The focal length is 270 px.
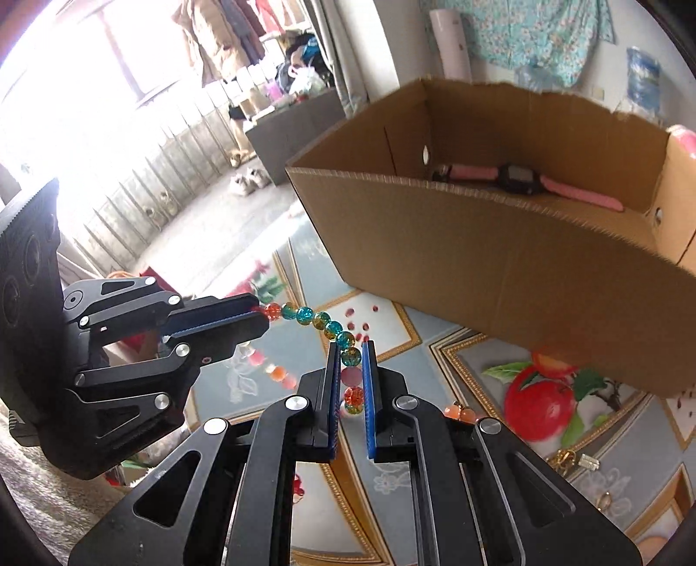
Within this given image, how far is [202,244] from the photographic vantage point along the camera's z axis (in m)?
1.350

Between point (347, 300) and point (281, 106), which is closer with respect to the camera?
point (347, 300)

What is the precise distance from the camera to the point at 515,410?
0.114 m

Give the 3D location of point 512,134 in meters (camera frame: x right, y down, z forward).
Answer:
(0.155, -0.150, 0.200)

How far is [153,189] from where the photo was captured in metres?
1.608

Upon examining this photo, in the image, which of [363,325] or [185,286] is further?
[185,286]

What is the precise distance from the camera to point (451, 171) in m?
0.246

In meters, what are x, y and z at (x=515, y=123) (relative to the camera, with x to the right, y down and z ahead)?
(0.155, -0.158, 0.190)

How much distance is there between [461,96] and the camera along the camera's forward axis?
0.193 meters

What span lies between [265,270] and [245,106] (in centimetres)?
157.5

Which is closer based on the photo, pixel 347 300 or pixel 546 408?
pixel 546 408

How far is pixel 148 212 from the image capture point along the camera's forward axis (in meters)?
1.654

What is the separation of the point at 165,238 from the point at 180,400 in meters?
2.118

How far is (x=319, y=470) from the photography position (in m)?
0.123

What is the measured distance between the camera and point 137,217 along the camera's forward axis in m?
1.585

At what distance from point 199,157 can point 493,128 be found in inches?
93.71

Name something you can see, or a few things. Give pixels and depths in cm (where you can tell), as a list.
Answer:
- pink-strapped watch [522, 179]: 20.6 cm
- bead string [322, 320]
- open cardboard box [500, 270]

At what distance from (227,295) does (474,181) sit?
10.41 inches
